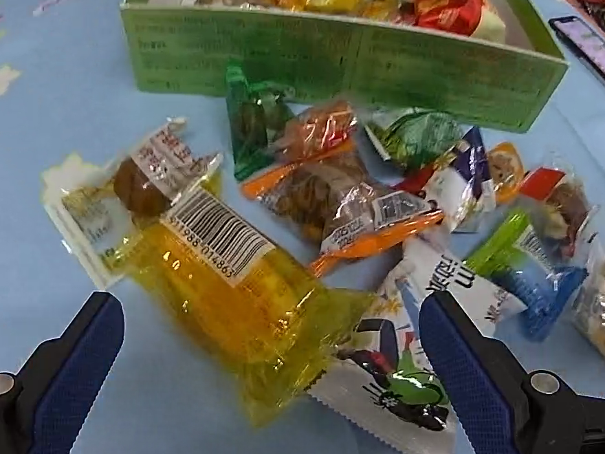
Question: Which side edge of the image does the barcode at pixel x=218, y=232 fail to be nearer to than the green packet at pixel x=408, y=136, left or right?
Answer: right

Question: Listing the barcode and the green packet at pixel x=408, y=136 by position from left to right, someone accidentally reversed the order. Which ended up last, the barcode or the green packet at pixel x=408, y=136?
Answer: the barcode

Question: Assuming grippers parked at each side edge of the image and the closer one picks things up, will the right gripper pick up the green box at pixel x=183, y=46?
Answer: no

Question: Should someone behind the camera, looking the same way, grab the green box at pixel x=183, y=46 with their left or right hand to avoid reaching across their body?
Answer: left

